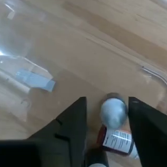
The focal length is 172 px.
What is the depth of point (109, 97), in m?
0.141
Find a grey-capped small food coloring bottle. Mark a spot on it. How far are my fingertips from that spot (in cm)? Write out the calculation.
Where the fingertips would meet: pixel (109, 103), depth ≈ 10.9 cm
Grey-capped small food coloring bottle: pixel (113, 110), depth ≈ 12.6 cm
Ahead = object depth - fingertip depth = 12.6 - 10.9 = 1.7 cm
Right of the fingertips ≈ 0.4 cm
Down from the fingertips ≈ 0.8 cm
Distance = sqrt(ahead^2 + right^2 + down^2) = sqrt(1.7^2 + 0.4^2 + 0.8^2) = 1.9 cm
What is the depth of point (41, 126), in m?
0.143
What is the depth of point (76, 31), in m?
0.143
